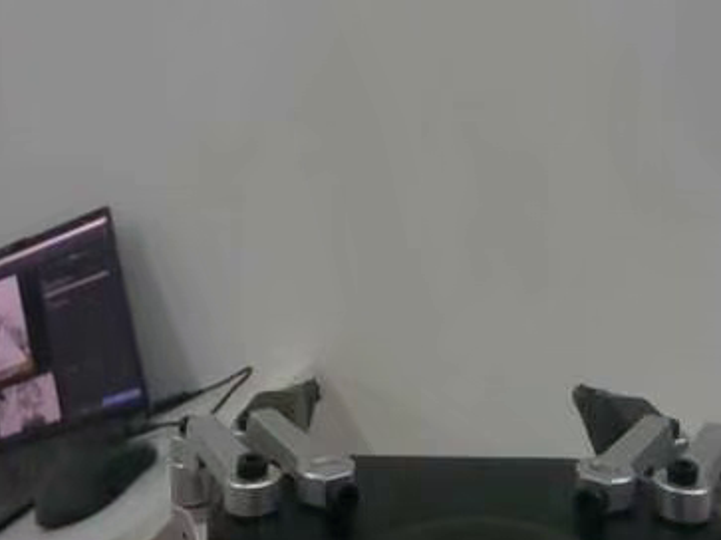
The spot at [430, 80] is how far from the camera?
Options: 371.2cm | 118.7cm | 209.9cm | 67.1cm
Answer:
67.1cm
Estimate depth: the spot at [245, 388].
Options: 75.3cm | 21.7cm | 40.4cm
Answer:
75.3cm
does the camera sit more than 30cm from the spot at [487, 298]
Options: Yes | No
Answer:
Yes
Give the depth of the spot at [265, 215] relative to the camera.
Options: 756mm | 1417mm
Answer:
756mm
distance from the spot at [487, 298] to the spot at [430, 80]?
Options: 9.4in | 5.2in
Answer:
9.4in
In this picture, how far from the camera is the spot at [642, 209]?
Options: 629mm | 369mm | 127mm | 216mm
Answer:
629mm
